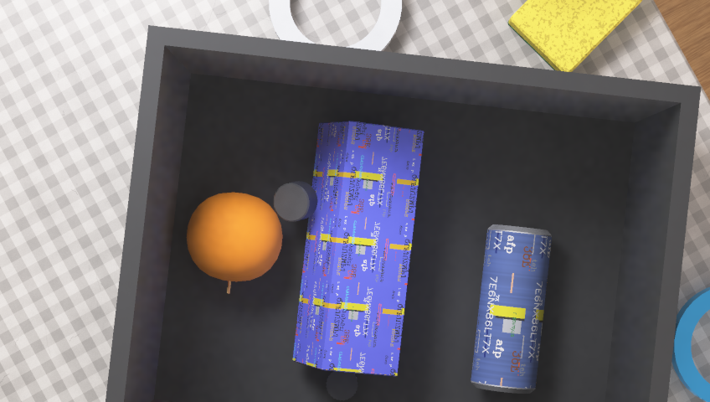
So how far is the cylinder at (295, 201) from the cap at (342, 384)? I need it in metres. 0.16
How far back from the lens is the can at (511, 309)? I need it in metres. 1.49
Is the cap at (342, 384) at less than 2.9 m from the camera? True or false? True
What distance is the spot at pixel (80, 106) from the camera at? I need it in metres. 1.55
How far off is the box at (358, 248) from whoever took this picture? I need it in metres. 1.46
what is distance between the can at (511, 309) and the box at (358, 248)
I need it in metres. 0.14
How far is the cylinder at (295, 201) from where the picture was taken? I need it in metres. 1.49
